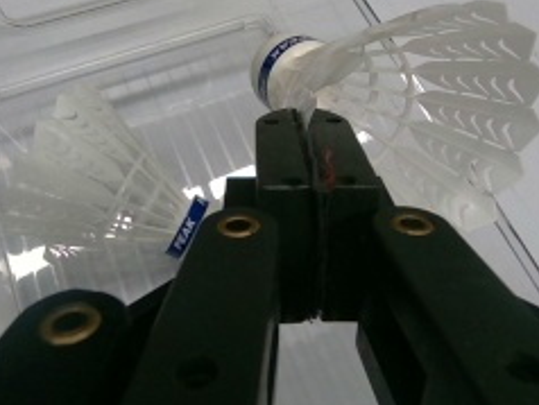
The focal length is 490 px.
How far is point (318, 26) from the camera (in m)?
0.262
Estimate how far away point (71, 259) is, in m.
0.202
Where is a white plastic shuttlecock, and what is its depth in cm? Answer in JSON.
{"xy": [89, 195], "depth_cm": 16.4}
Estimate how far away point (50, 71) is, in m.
0.236
